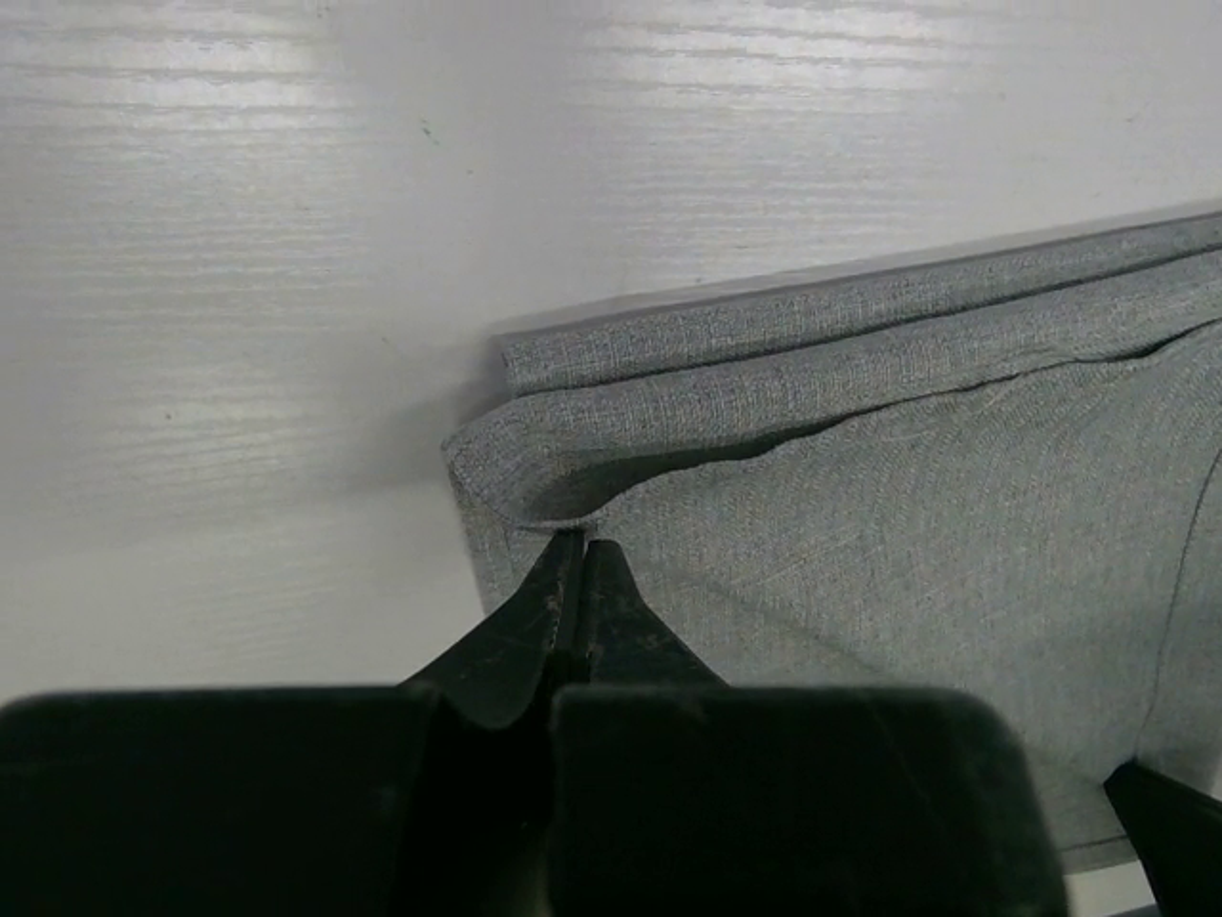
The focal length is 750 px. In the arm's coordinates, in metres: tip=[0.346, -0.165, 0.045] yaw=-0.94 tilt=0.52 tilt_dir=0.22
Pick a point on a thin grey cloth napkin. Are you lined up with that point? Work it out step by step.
Thin grey cloth napkin: at (936, 472)
Spot straight below the gripper: (566, 496)
Error right in the image: about 0.098 m
Error up in the image: about -0.005 m, ignoring height (the point only appears above the landing spot because of the viewpoint)
Image right, in the arm's axes = (cos(yaw), sin(yaw)) = (cos(-0.94), sin(-0.94)) = (0.590, -0.808)
Image up, in the arm's axes = (-sin(yaw), cos(yaw)) = (0.808, 0.590)
Move = error right * image right + error up * image up = 0.098 * (0.590, -0.808) + (-0.005) * (0.808, 0.590) = (0.054, -0.082) m
New position = tip + move = (0.346, -0.165) + (0.054, -0.082) = (0.400, -0.247) m
Length of the move = sqrt(0.054^2 + (-0.082)^2) = 0.098 m
Lined up (within 0.02 m)? 0.098 >= 0.02, so no
